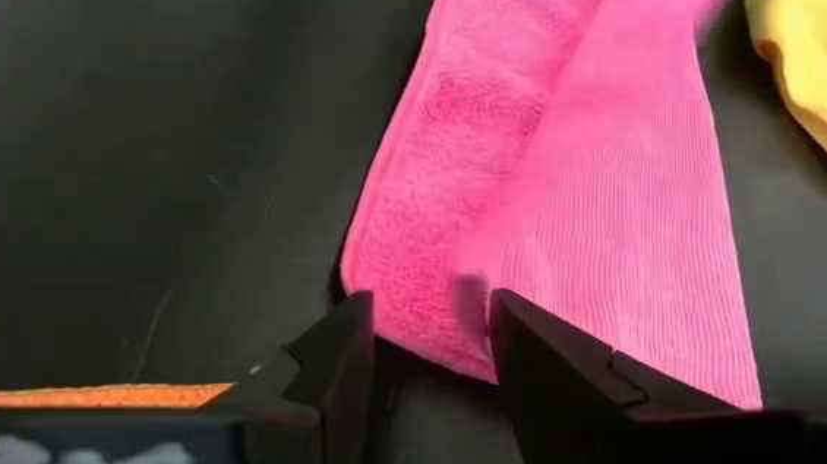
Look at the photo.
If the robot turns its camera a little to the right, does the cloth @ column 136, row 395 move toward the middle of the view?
no
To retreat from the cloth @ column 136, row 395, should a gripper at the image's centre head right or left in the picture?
right
